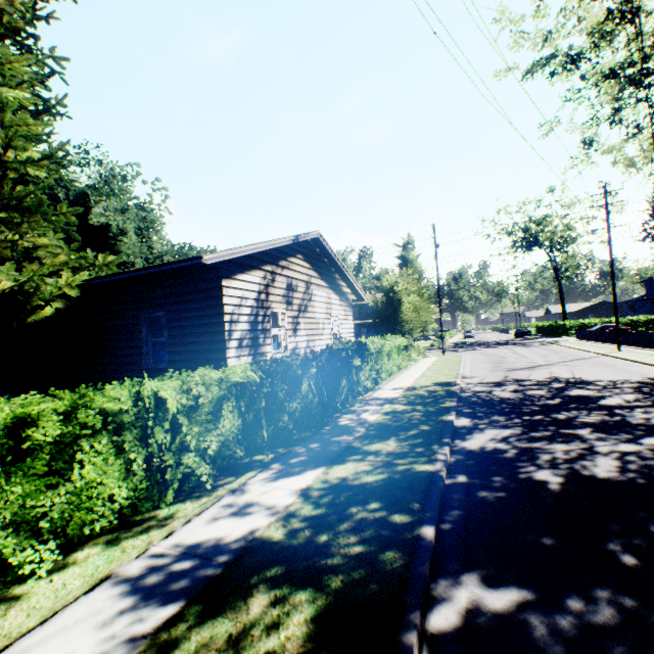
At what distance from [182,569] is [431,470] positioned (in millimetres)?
4054

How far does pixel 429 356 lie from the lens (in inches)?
1171

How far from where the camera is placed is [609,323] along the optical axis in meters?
46.7

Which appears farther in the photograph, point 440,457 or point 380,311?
point 380,311

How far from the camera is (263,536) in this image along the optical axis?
4.14 m

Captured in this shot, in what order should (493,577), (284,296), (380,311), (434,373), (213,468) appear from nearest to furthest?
(493,577) < (213,468) < (284,296) < (434,373) < (380,311)

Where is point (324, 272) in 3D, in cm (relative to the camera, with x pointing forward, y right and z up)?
(1470, -11, 246)

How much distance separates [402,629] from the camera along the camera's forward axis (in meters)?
2.73

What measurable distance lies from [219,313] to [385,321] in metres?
15.1

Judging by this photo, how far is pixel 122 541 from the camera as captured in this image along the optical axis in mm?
4438

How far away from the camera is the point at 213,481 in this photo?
222 inches

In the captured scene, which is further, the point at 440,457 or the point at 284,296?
the point at 284,296

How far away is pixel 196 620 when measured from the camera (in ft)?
9.70

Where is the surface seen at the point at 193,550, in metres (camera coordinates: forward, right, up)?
(3.98, -1.62, -2.72)

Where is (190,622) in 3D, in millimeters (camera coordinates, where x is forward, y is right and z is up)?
(2939, -1226, -2659)

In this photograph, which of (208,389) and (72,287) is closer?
(208,389)

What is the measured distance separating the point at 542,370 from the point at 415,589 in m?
17.6

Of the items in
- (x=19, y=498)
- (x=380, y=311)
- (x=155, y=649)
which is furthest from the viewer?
(x=380, y=311)

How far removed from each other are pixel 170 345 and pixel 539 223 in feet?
174

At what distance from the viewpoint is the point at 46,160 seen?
10.2 metres

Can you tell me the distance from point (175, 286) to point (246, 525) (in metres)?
6.88

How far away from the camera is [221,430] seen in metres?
6.06

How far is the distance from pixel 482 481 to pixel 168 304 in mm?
8719
